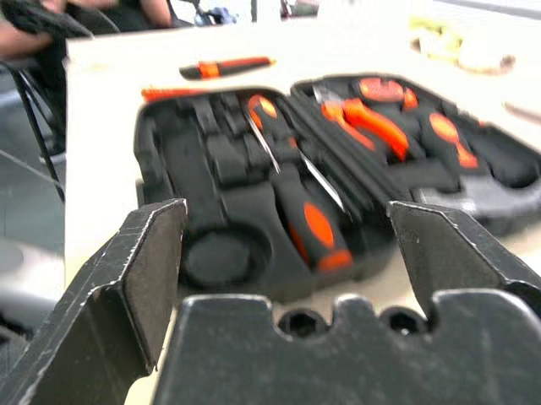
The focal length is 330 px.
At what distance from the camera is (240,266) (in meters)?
0.18

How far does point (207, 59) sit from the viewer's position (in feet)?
1.66

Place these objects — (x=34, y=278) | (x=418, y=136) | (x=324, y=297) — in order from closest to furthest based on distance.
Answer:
(x=324, y=297) < (x=418, y=136) < (x=34, y=278)

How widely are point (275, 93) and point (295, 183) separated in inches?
5.86

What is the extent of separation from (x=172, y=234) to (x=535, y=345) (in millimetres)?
76

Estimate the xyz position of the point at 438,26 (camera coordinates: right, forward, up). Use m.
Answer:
(0.304, 0.579, 0.306)

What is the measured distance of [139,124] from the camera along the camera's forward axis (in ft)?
0.92

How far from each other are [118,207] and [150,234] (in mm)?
187

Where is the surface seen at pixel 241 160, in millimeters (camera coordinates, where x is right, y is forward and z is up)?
(-18, 249, 30)

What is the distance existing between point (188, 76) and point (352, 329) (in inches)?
17.60

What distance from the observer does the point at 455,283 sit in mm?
71

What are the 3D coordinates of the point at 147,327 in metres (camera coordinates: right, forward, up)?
(-0.024, 0.067, -0.026)

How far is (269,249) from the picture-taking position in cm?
17.9

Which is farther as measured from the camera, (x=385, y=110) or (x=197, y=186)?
(x=385, y=110)

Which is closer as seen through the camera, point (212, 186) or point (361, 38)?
point (212, 186)

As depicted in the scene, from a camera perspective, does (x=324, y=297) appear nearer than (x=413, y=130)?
Yes

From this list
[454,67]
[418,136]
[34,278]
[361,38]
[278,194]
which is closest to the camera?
[278,194]

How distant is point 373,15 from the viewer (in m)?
0.78

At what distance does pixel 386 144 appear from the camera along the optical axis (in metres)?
0.27

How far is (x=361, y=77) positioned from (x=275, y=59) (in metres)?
0.18

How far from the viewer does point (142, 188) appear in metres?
0.21

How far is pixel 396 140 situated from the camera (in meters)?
0.27

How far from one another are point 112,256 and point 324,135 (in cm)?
22.5
